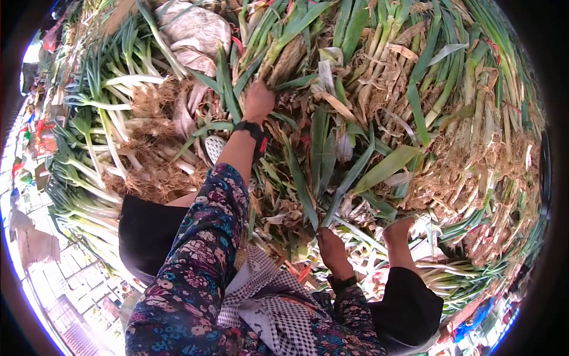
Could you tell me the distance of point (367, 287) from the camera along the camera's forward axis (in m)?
0.661

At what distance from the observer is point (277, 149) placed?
582 mm

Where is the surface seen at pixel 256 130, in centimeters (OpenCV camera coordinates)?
(-4.3, -9.1, 37.6)

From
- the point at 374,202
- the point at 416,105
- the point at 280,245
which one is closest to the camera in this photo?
the point at 416,105

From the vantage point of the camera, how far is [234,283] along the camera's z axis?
0.335m

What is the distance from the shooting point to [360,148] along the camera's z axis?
46.7 cm

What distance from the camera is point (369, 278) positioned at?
0.649m

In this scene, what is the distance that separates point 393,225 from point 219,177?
0.584 m

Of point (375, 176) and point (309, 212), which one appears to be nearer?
point (375, 176)

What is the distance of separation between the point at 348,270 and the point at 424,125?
42.5 cm

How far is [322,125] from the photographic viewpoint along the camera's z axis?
1.511 feet

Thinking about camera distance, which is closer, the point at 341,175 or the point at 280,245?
the point at 341,175

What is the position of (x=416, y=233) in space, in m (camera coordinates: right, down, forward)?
(0.550, 0.235, 0.530)

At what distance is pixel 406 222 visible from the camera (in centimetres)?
50.7

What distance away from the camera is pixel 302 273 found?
2.117 ft

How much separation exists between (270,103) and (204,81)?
0.305 m

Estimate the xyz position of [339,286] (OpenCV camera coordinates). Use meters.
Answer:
(0.155, 0.283, 0.372)

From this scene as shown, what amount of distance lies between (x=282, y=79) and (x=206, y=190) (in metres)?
0.399

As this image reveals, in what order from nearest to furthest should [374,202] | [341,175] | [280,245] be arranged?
[374,202] → [341,175] → [280,245]

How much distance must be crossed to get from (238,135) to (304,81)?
243mm

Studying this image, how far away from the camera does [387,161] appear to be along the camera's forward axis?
1.264ft

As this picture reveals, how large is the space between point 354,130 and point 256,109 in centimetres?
23.1
